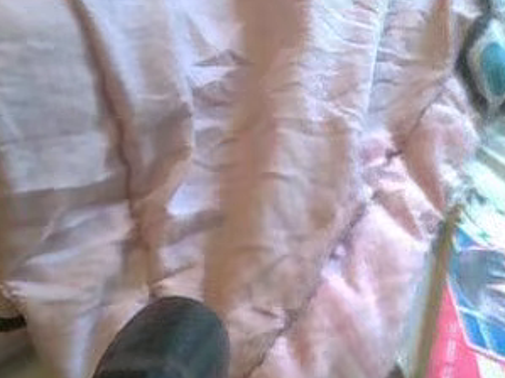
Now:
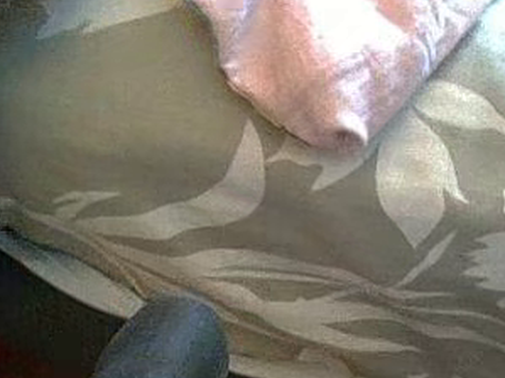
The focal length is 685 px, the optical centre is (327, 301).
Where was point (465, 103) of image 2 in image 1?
out of view
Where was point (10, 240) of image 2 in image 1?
out of view
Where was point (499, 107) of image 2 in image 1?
out of view
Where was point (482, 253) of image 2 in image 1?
out of view
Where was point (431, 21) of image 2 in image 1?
out of view
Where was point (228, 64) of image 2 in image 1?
out of view
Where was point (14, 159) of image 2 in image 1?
out of view
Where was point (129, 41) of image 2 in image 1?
out of view
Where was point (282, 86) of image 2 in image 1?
out of view
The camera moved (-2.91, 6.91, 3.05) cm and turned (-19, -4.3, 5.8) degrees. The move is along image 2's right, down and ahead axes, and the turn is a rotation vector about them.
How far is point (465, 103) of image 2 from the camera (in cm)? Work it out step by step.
Match in image 1: out of view, so can't triangulate
Depth by eye ≈ 24.6 cm
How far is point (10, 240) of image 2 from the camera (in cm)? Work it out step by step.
Match in image 1: out of view, so can't triangulate
Depth by eye ≈ 36.7 cm
